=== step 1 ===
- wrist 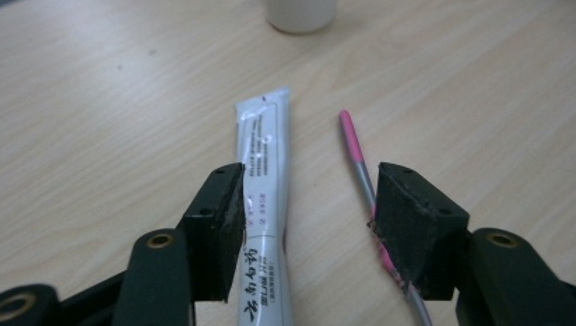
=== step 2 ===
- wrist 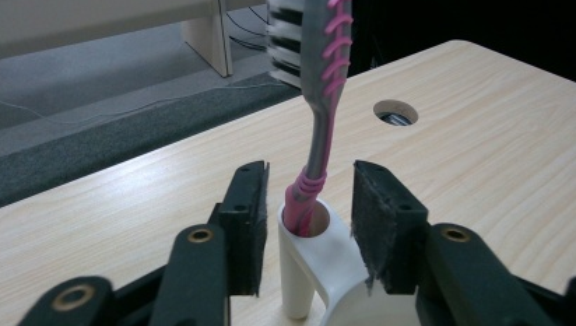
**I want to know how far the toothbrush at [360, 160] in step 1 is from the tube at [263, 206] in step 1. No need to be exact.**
76 mm

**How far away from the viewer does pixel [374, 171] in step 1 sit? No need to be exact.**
204 mm

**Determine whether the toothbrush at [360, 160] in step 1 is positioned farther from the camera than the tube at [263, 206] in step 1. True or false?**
true

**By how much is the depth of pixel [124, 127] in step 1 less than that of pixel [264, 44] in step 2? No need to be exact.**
1680 mm

